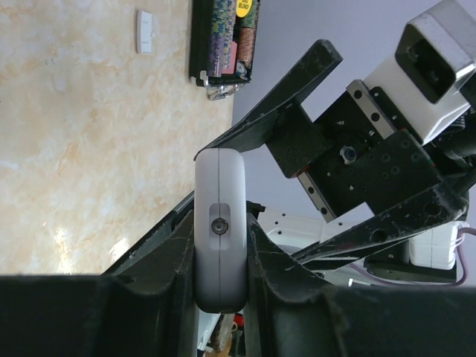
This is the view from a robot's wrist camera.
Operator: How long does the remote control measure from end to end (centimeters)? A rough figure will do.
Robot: ~5 centimeters
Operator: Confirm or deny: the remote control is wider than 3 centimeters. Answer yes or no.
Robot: no
